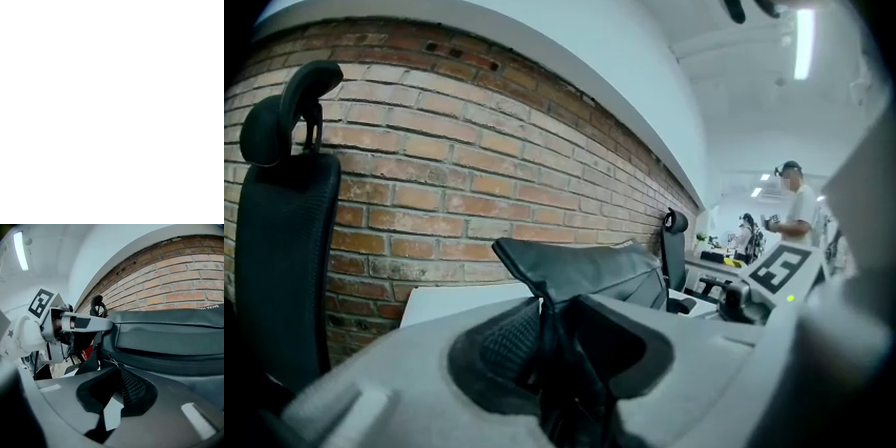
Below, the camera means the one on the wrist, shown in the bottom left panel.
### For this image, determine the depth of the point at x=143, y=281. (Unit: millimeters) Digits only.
335

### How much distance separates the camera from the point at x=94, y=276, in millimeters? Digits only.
526

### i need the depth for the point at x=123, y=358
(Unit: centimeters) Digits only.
12.1

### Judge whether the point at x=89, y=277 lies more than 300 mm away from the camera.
yes

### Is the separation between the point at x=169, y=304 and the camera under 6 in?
no

